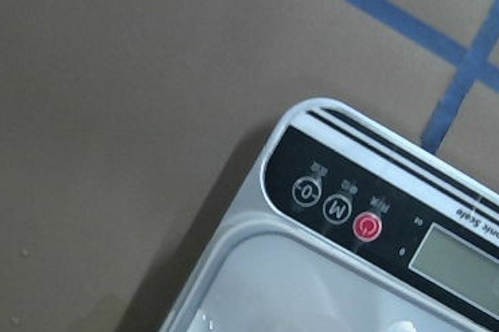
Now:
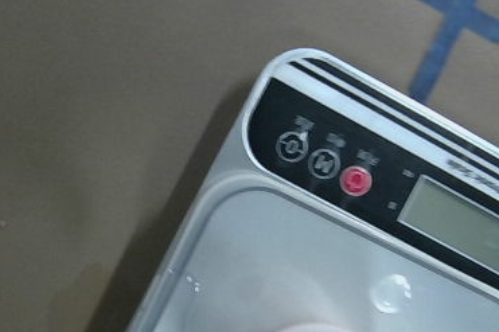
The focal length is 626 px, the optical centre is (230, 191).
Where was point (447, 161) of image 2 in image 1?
[456, 211]
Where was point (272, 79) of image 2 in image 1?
[289, 127]
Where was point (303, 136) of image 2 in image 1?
[317, 182]
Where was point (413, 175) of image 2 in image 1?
[424, 223]
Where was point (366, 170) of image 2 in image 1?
[377, 216]
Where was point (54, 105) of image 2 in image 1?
[80, 142]
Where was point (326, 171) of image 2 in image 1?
[338, 216]
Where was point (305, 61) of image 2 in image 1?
[323, 110]
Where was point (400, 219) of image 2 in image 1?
[410, 266]
